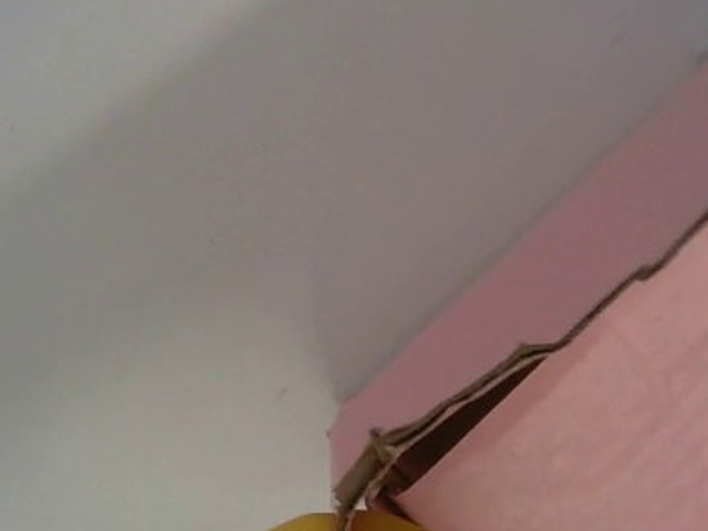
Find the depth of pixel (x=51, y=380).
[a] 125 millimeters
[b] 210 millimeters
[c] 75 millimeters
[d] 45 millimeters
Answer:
[b] 210 millimeters
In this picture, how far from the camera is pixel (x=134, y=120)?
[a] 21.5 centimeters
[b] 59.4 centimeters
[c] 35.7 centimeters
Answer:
[a] 21.5 centimeters
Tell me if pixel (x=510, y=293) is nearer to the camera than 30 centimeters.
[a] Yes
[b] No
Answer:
[a] Yes
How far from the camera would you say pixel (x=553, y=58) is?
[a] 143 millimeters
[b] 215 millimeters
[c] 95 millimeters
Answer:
[b] 215 millimeters
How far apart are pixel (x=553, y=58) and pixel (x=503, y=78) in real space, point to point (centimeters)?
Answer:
1.6 centimeters
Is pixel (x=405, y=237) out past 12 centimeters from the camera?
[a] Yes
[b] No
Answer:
[a] Yes
